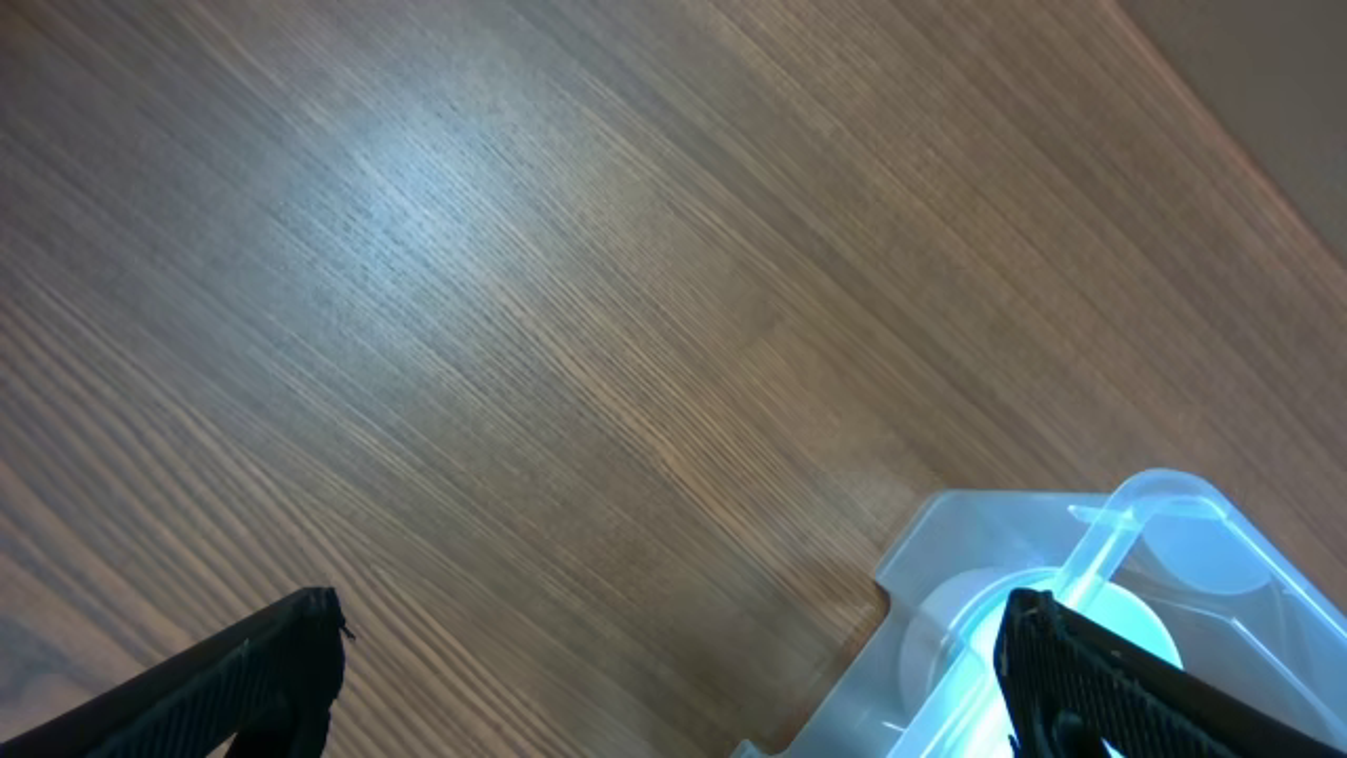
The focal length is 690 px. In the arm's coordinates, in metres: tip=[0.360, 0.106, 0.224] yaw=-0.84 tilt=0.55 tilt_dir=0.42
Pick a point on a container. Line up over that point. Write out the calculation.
Container: pixel (990, 552)
Going straight down, the gripper lands at: (580, 479)
Offset right in the image ≈ 0.219 m
Offset up in the image ≈ -0.039 m
Image right, in the arm's axes = (cos(yaw), sin(yaw)) = (cos(-0.84), sin(-0.84)) = (0.667, -0.745)
Image up, in the arm's axes = (-sin(yaw), cos(yaw)) = (0.745, 0.667)
Move = offset right × image right + offset up × image up = 0.219 × (0.667, -0.745) + (-0.039) × (0.745, 0.667) = (0.117, -0.189) m
Goal = tip + move = (0.360, 0.106) + (0.117, -0.189) = (0.477, -0.083) m
Length of the move = √(0.117² + (-0.189)²) = 0.222 m
Already lined up (within 0.02 m)? 0.222 ≥ 0.02, so no
